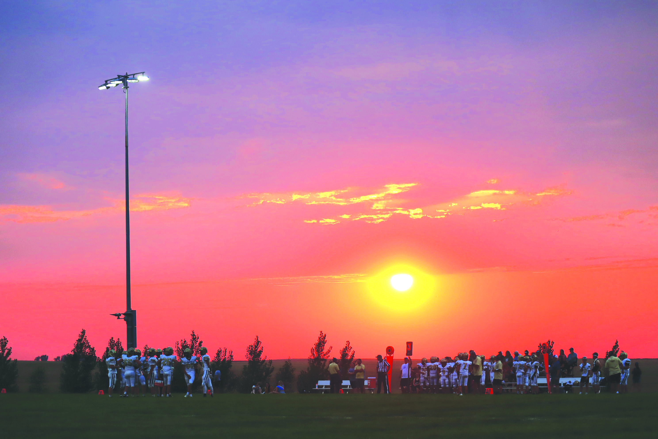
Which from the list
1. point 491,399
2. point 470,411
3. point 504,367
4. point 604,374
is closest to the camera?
point 470,411

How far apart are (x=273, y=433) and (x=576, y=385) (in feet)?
88.1

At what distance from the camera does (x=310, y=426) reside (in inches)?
678

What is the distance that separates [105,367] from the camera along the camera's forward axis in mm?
79250

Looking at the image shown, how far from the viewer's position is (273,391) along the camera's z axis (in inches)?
1909

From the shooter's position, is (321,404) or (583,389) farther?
(583,389)

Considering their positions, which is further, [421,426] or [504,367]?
[504,367]

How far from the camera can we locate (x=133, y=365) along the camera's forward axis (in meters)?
30.1

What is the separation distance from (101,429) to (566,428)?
33.5 feet

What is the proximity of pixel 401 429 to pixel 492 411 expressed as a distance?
5537 mm

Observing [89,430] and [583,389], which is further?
[583,389]

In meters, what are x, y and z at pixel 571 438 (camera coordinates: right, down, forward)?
(4.64, 4.18, 13.98)

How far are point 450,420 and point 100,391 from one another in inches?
972

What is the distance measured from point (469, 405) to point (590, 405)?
3742mm

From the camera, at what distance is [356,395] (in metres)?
30.9

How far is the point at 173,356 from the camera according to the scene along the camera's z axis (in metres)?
29.3

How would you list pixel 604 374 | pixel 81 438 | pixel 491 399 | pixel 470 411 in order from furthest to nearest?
pixel 604 374 → pixel 491 399 → pixel 470 411 → pixel 81 438

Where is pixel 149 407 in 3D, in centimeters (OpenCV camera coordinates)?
(-569, 594, 2316)

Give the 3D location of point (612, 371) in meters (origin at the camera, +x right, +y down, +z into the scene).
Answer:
(11.77, 6.30, 30.38)

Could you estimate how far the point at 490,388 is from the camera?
3566cm

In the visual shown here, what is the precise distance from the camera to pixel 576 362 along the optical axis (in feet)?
122

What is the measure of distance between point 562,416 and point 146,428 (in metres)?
10.2

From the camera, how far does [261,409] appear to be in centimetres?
2219
